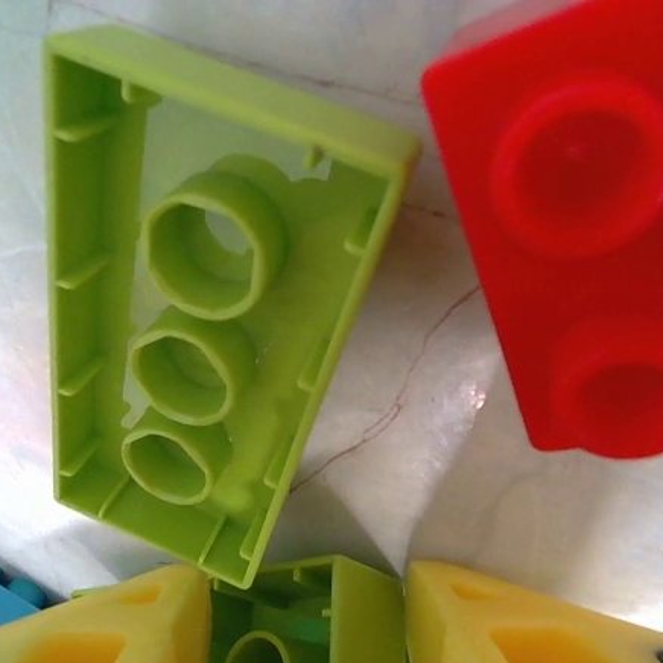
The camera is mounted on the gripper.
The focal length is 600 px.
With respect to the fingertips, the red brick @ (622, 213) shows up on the right side of the frame.
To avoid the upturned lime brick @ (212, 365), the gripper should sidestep right.
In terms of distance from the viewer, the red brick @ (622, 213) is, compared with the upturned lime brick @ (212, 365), closer.
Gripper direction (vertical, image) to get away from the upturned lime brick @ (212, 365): down.
